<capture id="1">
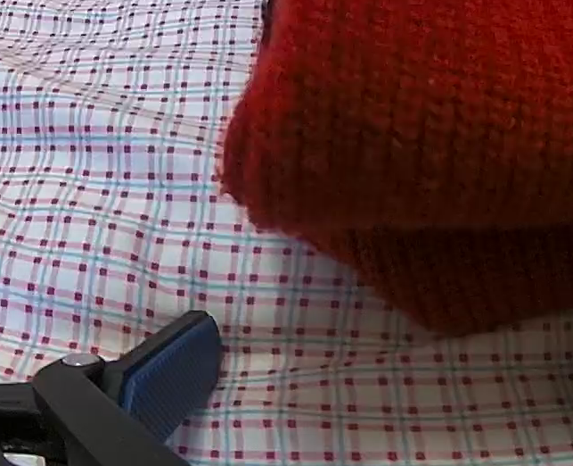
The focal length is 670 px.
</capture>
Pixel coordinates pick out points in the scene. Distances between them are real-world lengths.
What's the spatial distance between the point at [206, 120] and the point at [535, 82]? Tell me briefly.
Best guess: 12.6 cm.
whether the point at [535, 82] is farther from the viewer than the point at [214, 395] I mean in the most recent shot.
No
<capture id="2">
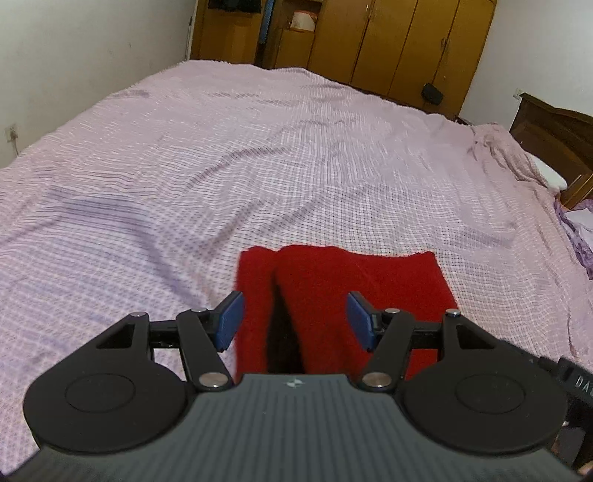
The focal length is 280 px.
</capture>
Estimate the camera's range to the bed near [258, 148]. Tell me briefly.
Depth: 52.0 cm.
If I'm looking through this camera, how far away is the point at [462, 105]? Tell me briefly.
229.9 cm.
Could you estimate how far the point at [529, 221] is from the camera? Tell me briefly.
Looks like 60.3 cm.
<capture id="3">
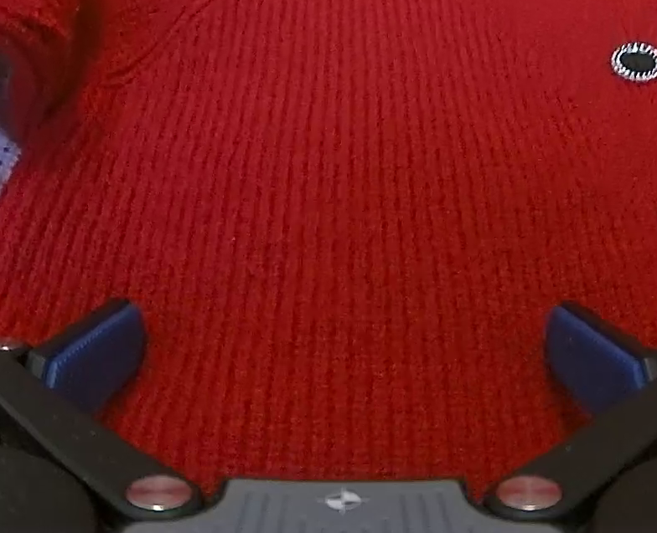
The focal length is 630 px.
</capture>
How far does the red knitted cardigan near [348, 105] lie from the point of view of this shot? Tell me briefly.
Maybe 20.4 cm.
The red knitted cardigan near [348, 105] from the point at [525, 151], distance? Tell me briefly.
Best guess: 6.1 cm.
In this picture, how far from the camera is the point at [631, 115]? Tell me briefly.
It's roughly 20.3 cm from the lens.
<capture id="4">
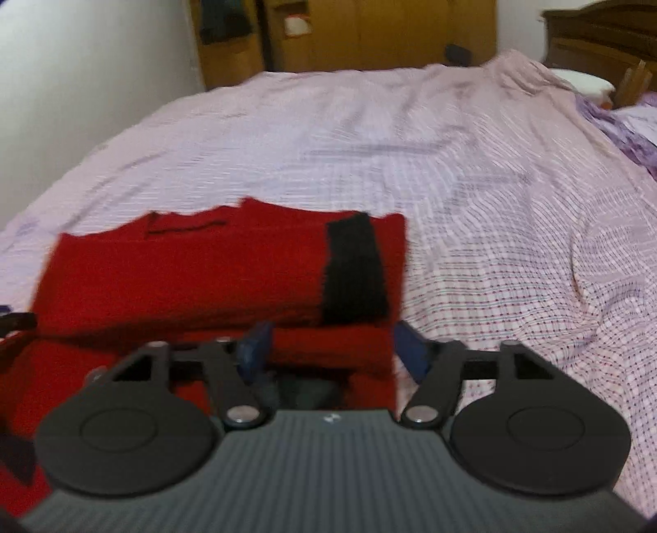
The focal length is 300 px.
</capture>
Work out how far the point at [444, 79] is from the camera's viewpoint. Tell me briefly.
Somewhere near 93.9 cm.
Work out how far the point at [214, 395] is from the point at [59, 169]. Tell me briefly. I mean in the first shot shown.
Straight line: 8.4 cm.
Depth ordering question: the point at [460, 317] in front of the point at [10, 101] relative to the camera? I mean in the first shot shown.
Yes
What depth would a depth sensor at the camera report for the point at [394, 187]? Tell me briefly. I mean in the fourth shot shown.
I'd say 34.6 cm.
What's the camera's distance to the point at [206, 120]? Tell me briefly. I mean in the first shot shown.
It's 19.3 cm away.
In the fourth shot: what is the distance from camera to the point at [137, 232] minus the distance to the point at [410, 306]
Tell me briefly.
by 12.4 cm
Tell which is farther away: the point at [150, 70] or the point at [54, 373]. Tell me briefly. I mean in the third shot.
That would be the point at [150, 70].
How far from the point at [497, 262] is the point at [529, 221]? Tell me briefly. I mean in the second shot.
I'd say 35.5 cm.
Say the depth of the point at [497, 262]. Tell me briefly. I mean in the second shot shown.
I'd say 43.6 cm.
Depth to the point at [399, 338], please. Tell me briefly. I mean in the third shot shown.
Estimated at 16.2 cm.
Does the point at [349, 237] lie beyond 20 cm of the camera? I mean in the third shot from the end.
Yes
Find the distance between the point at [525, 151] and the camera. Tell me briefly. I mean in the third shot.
Its depth is about 19.5 cm.
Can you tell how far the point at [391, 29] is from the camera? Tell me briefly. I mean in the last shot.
Roughly 202.2 cm from the viewpoint.
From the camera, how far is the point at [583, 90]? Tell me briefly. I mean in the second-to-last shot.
Somewhere near 21.1 cm.
